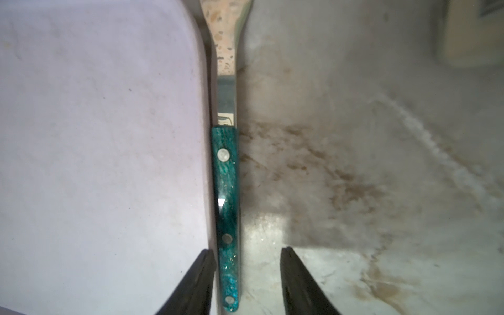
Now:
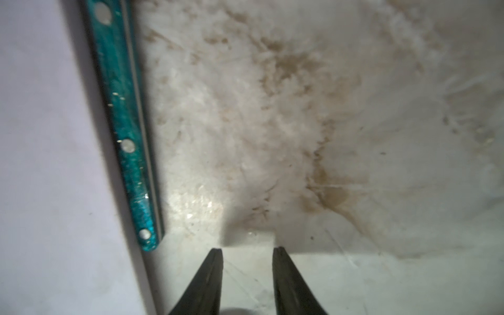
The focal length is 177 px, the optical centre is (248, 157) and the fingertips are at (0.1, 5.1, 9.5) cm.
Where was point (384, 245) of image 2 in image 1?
out of view
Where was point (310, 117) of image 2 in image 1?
[371, 230]
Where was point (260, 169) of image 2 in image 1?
[320, 260]
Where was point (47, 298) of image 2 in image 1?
out of view
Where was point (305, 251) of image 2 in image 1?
out of view
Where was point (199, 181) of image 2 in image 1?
[265, 260]
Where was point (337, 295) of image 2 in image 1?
out of view
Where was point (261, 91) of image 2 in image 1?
[330, 205]
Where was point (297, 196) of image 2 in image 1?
[350, 285]
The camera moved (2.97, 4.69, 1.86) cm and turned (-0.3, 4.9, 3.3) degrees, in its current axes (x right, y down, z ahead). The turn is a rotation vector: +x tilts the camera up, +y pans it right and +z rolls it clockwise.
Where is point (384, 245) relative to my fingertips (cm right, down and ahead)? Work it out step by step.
Same point in image 1: out of view, so can't triangulate
Estimated depth ≈ 9.3 cm
Right of the camera ≈ 7.2 cm
Down from the camera ≈ 4.4 cm
From the fingertips = (right, down, depth) - fingertips = (7.2, 4.4, 9.3) - (0.1, 5.1, 9.5) = (7.1, -0.7, -0.2) cm
Between the fingers? no
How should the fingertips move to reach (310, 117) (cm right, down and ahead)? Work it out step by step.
Same point in image 1: (371, 230)
Lens distortion: small, but non-square pixels can throw off triangulation
Estimated depth ≈ 7.7 cm
Right of the camera = (x - centre x) * depth / focal length = (310 - 248) * 7.7 / 177 = 2.7 cm
Down from the camera = (y - centre y) * depth / focal length = (117 - 157) * 7.7 / 177 = -1.7 cm
From the fingertips = (right, down, depth) - fingertips = (2.7, -1.7, 7.7) - (0.1, 5.1, 9.5) = (2.6, -6.8, -1.8) cm
Between the fingers? no
